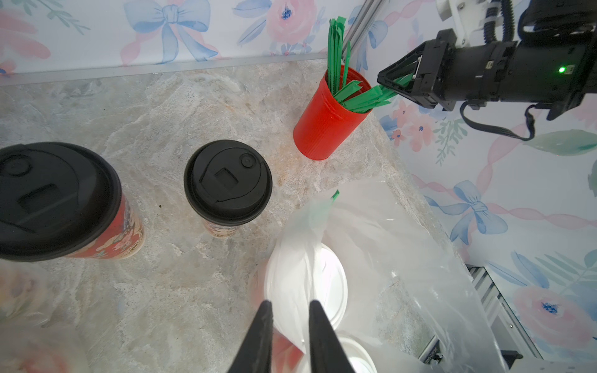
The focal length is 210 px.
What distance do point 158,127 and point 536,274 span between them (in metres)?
0.865

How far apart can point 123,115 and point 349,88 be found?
1.270 feet

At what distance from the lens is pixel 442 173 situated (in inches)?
22.71

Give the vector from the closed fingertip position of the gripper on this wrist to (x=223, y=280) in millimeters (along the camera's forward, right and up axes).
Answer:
(237, -112, -85)

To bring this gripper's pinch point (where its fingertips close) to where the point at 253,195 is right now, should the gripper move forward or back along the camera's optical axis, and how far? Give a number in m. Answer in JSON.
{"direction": "forward", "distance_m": 0.112}

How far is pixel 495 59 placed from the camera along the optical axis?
0.221 meters

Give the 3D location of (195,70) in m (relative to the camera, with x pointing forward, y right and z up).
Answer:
(0.446, -0.210, 0.240)

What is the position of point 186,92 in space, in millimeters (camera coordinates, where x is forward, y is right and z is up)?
(421, -217, 184)

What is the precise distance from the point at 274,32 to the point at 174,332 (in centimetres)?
60.5

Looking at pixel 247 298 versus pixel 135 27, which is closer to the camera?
pixel 247 298

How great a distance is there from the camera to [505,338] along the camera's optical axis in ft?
1.679

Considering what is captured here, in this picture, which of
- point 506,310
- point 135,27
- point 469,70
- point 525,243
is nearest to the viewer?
point 469,70

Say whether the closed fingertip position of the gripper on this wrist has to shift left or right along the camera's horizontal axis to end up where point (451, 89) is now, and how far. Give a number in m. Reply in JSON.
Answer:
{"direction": "right", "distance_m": 0.194}

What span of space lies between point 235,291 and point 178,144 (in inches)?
10.26

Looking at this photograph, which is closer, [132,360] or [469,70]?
[469,70]

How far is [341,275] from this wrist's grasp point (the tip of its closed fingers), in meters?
0.136

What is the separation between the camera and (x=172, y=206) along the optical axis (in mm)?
342

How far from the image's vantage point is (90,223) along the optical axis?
0.162 meters

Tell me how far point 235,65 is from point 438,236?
649 millimetres

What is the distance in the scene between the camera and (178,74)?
0.428 metres

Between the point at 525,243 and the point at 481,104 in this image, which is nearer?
the point at 481,104

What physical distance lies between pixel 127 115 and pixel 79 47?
0.127 m

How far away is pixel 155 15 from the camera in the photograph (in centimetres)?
36.9

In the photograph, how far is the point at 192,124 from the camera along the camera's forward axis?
0.401m

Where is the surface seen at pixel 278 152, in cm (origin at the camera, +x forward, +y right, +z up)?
(45.1, -3.4, 7.5)

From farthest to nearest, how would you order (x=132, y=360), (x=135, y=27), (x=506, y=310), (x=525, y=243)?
1. (x=506, y=310)
2. (x=525, y=243)
3. (x=135, y=27)
4. (x=132, y=360)

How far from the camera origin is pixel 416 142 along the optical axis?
1.994 feet
